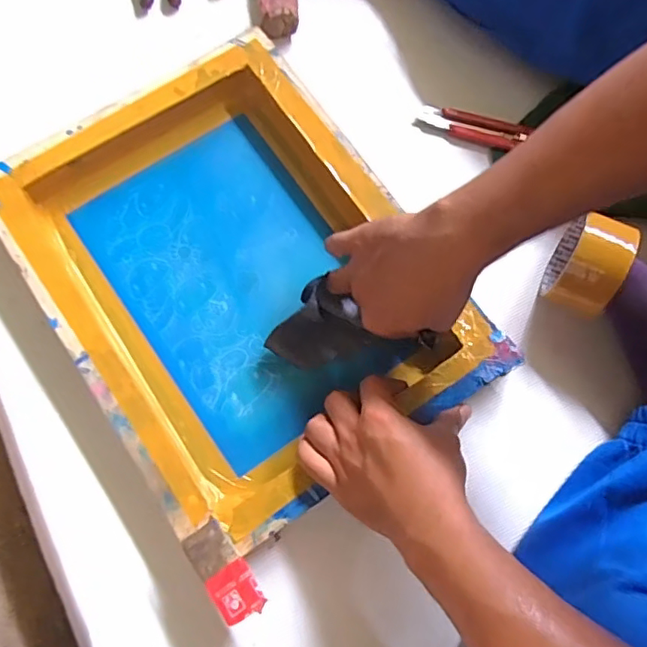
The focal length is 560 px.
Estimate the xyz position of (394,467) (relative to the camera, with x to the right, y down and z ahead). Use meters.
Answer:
(0.050, 0.103, 0.396)

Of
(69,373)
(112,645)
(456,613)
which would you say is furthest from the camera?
(69,373)

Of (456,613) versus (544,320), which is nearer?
(456,613)

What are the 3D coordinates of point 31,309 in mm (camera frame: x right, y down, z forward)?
(-268, -13, 517)

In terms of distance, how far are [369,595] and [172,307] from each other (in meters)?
0.31

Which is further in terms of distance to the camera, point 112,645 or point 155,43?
point 155,43

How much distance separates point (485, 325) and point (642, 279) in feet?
0.44

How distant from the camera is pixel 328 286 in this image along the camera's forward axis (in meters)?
0.49

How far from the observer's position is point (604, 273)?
0.49 metres

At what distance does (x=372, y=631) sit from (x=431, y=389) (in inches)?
8.14

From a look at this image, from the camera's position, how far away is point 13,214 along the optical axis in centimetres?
50.4

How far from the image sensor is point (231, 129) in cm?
56.3

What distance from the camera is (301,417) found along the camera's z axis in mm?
499

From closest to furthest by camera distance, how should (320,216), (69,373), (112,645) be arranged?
(112,645) → (69,373) → (320,216)

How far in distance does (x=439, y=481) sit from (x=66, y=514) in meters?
0.32

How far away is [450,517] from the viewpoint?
371 mm

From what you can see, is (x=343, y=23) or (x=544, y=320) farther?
(x=343, y=23)

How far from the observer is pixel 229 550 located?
1.381 feet

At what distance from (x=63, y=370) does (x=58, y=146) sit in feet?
0.67

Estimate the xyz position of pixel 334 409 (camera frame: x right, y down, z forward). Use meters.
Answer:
(0.009, 0.070, 0.451)

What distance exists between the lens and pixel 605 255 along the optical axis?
489 mm

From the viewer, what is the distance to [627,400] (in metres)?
0.49

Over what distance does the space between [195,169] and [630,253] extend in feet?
1.32
